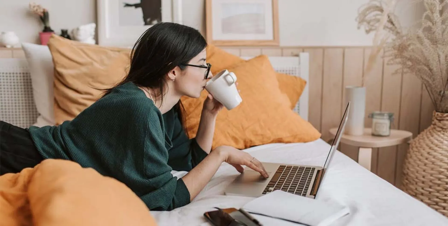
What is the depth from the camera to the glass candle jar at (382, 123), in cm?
195.6
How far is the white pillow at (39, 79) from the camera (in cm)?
185.5
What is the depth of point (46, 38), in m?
2.023
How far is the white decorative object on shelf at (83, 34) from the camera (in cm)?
201.4
